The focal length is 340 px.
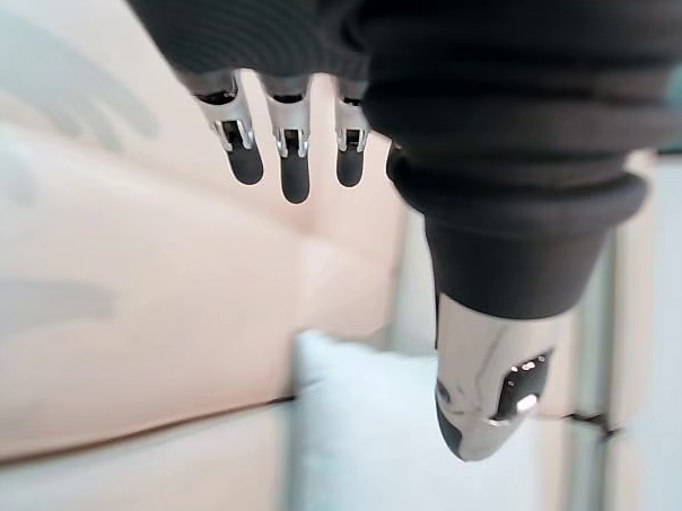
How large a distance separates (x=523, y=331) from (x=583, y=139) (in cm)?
4.0

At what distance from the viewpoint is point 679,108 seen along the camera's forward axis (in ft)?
0.196

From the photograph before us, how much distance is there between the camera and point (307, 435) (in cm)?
36.9

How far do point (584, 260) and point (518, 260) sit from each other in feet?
0.054

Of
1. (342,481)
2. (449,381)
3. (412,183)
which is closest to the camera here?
(412,183)

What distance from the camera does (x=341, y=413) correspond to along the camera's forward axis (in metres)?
0.366

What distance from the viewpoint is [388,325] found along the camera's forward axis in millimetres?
680

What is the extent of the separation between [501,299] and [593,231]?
2.1cm

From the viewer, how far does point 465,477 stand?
1.354ft

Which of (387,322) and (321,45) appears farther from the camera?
(387,322)

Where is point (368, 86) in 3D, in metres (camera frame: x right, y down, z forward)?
(0.005, -0.032, 0.065)

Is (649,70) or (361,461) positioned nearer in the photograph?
(649,70)

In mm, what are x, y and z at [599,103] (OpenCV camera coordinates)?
(40, -24, 53)

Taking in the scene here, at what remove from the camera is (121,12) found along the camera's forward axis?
0.205m

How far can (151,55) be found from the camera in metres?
0.224

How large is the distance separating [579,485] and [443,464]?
601 mm

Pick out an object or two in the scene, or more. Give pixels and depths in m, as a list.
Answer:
- grey cushion (383, 431): 0.373 m

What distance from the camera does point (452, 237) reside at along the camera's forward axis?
0.229 feet
